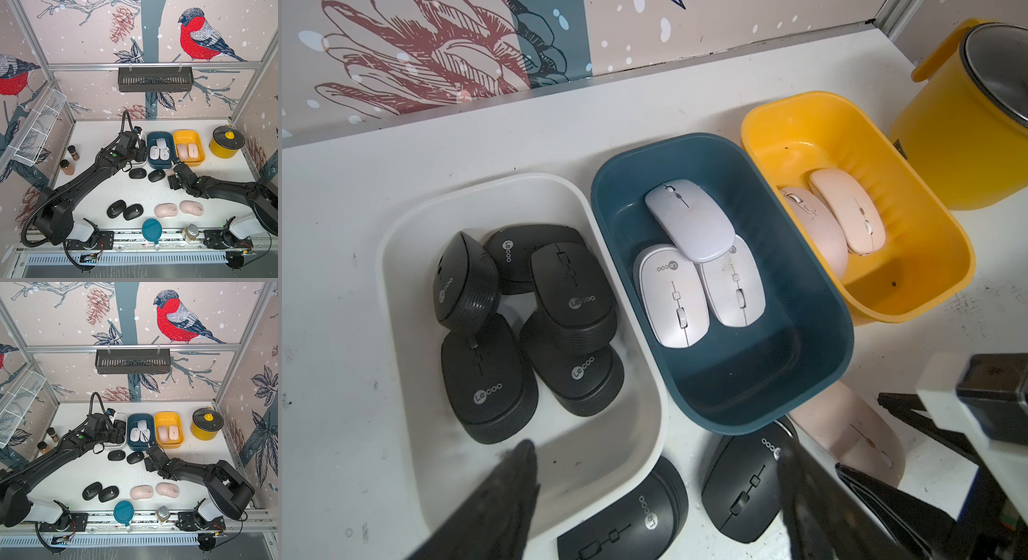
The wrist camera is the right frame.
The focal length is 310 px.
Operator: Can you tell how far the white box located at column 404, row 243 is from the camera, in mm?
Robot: 251
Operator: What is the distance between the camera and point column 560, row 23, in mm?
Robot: 385
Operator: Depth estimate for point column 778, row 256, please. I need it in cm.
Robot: 31.1
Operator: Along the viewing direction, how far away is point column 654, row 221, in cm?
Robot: 34.3
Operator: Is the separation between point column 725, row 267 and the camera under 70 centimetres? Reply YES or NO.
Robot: YES
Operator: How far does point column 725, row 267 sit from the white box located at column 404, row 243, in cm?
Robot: 27.4
